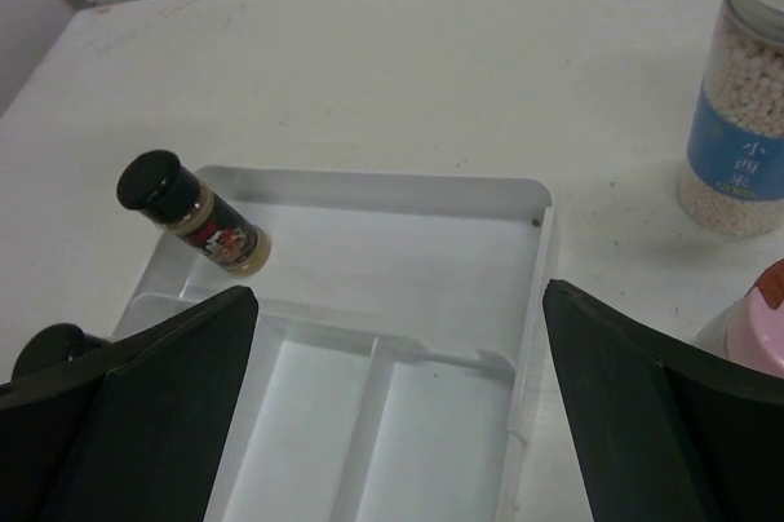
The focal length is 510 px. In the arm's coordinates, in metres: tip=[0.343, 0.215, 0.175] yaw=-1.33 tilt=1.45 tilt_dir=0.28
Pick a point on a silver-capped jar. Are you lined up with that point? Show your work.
Silver-capped jar: at (756, 153)
Going straight down, the gripper lands at: (497, 409)
Offset right in the picture ≈ 0.135 m
Offset up in the picture ≈ 0.078 m
Picture right, in the arm's axes = (cos(yaw), sin(yaw)) = (cos(-1.33), sin(-1.33)) = (0.238, -0.971)
Picture up, in the arm's axes = (-sin(yaw), cos(yaw)) = (0.971, 0.238)
Move = offset right · picture right + offset up · picture up = 0.135 · (0.238, -0.971) + 0.078 · (0.971, 0.238) = (0.108, -0.113) m
New position = tip + move = (0.343, 0.215) + (0.108, -0.113) = (0.451, 0.102) m
Distance to move = √(0.108² + (-0.113)²) = 0.156 m
Lined up (within 0.02 m)? 0.156 ≥ 0.02, so no
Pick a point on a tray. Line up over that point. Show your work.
Tray: at (385, 411)
Going straight down, the gripper lands at: (497, 409)
Offset right in the picture ≈ -0.064 m
Offset up in the picture ≈ 0.004 m
Picture right, in the arm's axes = (cos(yaw), sin(yaw)) = (cos(-1.33), sin(-1.33)) = (0.238, -0.971)
Picture up, in the arm's axes = (-sin(yaw), cos(yaw)) = (0.971, 0.238)
Move = offset right · picture right + offset up · picture up = -0.064 · (0.238, -0.971) + 0.004 · (0.971, 0.238) = (-0.011, 0.063) m
New position = tip + move = (0.343, 0.215) + (-0.011, 0.063) = (0.332, 0.278) m
Distance to move = √((-0.011)² + 0.063²) = 0.064 m
Already lined up (within 0.02 m)? 0.064 ≥ 0.02, so no
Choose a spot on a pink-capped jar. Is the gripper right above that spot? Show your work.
Pink-capped jar: at (770, 334)
Going straight down, the gripper lands at: (497, 409)
Offset right in the picture ≈ 0.105 m
Offset up in the picture ≈ -0.008 m (as if seen from straight overhead; perspective puts the point's pixel above the landing spot)
Picture right, in the arm's axes = (cos(yaw), sin(yaw)) = (cos(-1.33), sin(-1.33)) = (0.238, -0.971)
Picture up, in the arm's axes = (-sin(yaw), cos(yaw)) = (0.971, 0.238)
Move = offset right · picture right + offset up · picture up = 0.105 · (0.238, -0.971) + (-0.008) · (0.971, 0.238) = (0.017, -0.104) m
New position = tip + move = (0.343, 0.215) + (0.017, -0.104) = (0.360, 0.111) m
Distance to move = √(0.017² + (-0.104)²) = 0.105 m
Lined up (within 0.02 m)? 0.105 ≥ 0.02, so no
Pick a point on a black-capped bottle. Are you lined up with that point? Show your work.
Black-capped bottle: at (156, 186)
Going straight down, the gripper lands at: (497, 409)
Offset right in the picture ≈ -0.159 m
Offset up in the picture ≈ 0.108 m
Picture right, in the arm's axes = (cos(yaw), sin(yaw)) = (cos(-1.33), sin(-1.33)) = (0.238, -0.971)
Picture up, in the arm's axes = (-sin(yaw), cos(yaw)) = (0.971, 0.238)
Move = offset right · picture right + offset up · picture up = -0.159 · (0.238, -0.971) + 0.108 · (0.971, 0.238) = (0.067, 0.180) m
New position = tip + move = (0.343, 0.215) + (0.067, 0.180) = (0.410, 0.395) m
Distance to move = √(0.067² + 0.180²) = 0.192 m
Lined up (within 0.02 m)? 0.192 ≥ 0.02, so no
